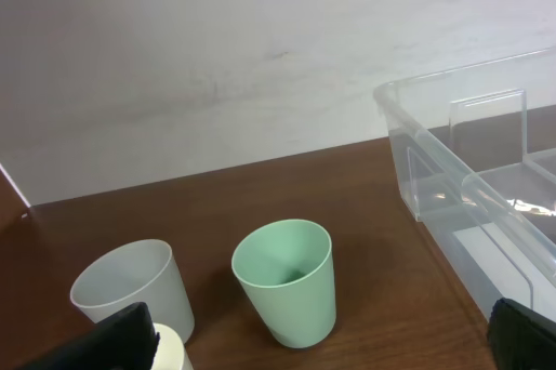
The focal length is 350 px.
The sideways correction needed to align the end effector with the mint cup at x=282, y=265 is 3.7 centimeters to the left.
The mint cup at x=282, y=265 sits 31.2 centimeters from the camera.
